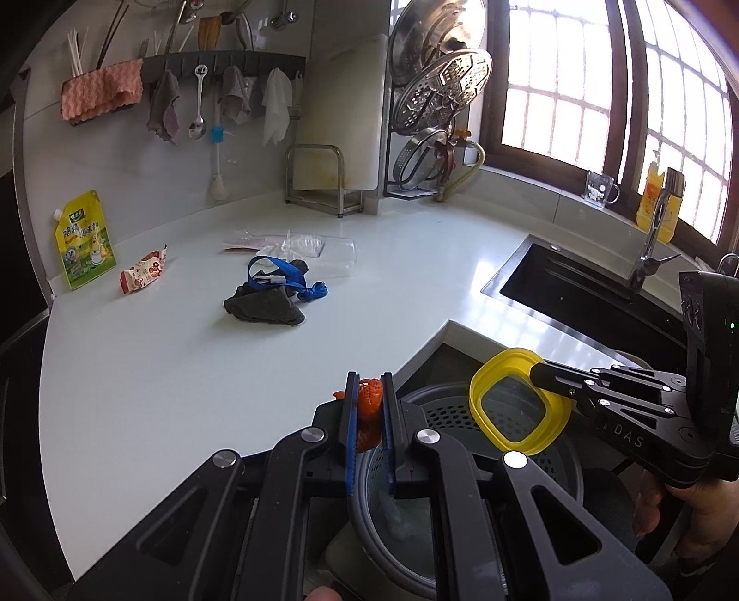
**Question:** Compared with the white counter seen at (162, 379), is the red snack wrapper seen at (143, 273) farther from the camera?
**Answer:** Yes.

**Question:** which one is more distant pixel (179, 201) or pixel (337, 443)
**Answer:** Pixel (179, 201).

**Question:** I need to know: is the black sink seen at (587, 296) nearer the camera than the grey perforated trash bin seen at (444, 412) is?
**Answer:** No.

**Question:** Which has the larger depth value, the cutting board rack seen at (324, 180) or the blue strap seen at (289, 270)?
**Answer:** The cutting board rack.

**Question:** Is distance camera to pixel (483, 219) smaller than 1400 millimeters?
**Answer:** Yes.

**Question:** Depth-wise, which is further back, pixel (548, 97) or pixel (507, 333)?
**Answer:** Pixel (548, 97).

